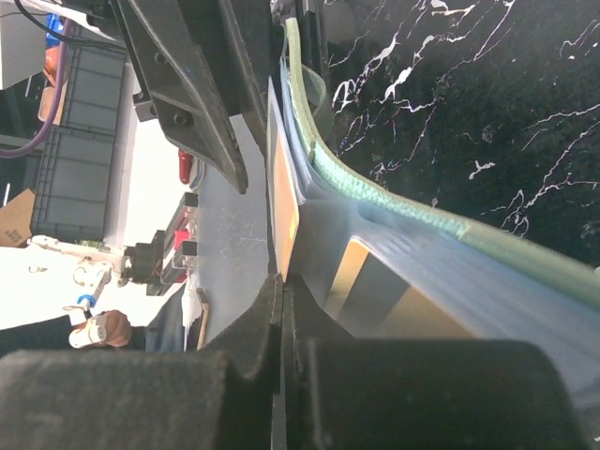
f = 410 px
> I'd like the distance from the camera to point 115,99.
Depth: 2467mm.
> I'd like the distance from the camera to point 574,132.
Roughly 172mm.
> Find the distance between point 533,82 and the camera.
Point 533,82 sits about 191mm away.
